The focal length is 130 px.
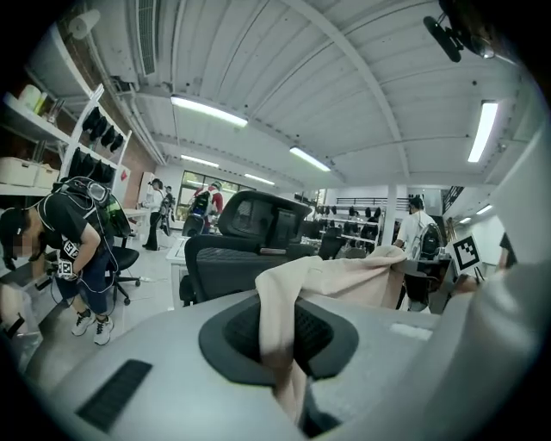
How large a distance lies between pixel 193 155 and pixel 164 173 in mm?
1586

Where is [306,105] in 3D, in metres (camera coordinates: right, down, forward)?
(0.472, -1.802, 1.604)

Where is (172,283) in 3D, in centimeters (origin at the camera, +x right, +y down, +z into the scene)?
(-60.1, 36.6, 59.9)

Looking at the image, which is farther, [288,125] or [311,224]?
[311,224]

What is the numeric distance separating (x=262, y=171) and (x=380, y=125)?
3715 millimetres

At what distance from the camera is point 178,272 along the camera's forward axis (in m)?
0.604

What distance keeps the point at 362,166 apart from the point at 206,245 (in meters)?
3.959

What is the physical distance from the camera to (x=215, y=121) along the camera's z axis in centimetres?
222.9

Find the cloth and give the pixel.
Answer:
(336, 276)

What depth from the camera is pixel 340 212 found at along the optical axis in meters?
3.742

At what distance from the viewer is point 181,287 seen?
1.943 feet

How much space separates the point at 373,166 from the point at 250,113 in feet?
10.379

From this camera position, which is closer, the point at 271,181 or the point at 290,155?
the point at 290,155

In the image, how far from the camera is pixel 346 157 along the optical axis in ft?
9.147

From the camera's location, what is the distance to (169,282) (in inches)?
55.70

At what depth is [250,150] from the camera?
339.3 cm

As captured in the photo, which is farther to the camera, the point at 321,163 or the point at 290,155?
the point at 290,155

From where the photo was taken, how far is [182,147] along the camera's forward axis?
309.3 centimetres
